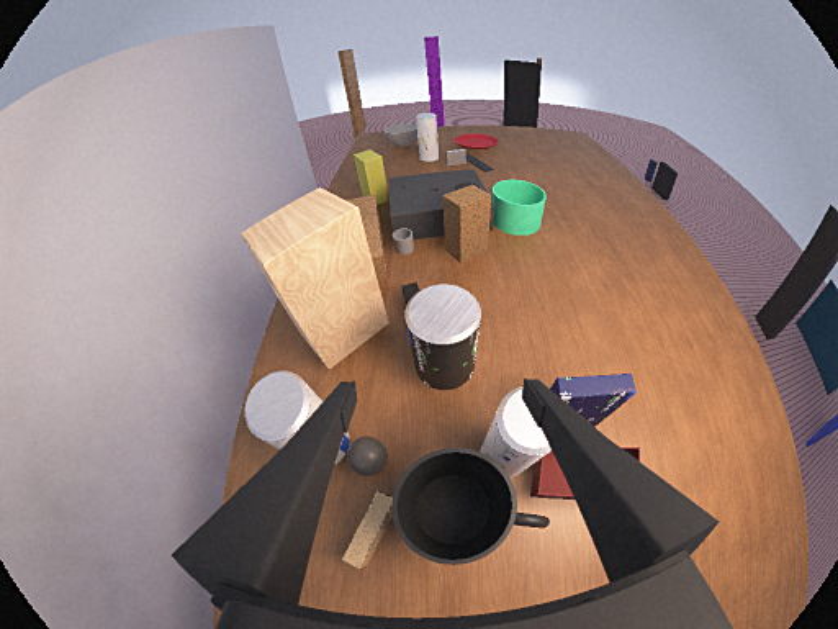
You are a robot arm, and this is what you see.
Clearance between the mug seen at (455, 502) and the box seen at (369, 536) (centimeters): 1.3
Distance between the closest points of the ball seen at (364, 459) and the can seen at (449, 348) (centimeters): 8.8
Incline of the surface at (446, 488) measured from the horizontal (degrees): 0
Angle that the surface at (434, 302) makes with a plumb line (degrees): 90
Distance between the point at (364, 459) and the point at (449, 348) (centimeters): 13.7
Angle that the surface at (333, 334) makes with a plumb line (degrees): 0
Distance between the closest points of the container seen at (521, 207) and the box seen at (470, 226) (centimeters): 5.9
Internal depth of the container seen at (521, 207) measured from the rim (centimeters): 6.1
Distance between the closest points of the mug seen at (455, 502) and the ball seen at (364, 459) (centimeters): 4.0
